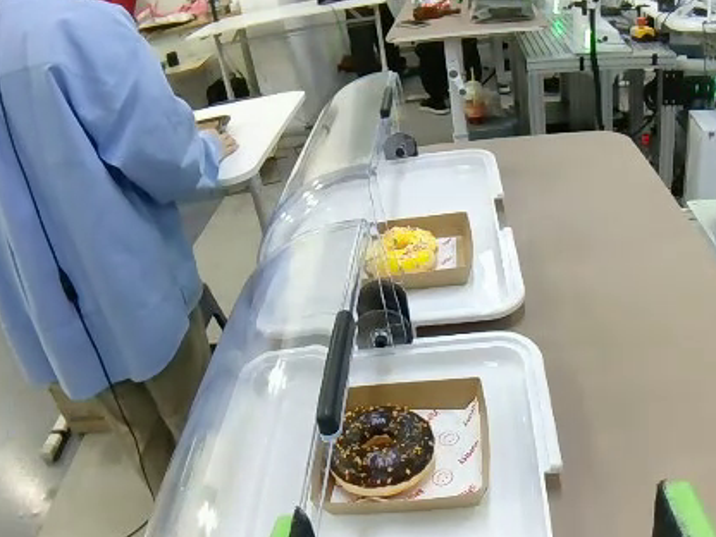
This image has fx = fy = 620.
open gripper how much for the chocolate donut near <384, 444>?
Options: 38 mm | 81 mm | 170 mm
-> 81 mm
Report the depth value at the chocolate donut near <384, 444>.
Options: 365 mm | 518 mm
-> 518 mm
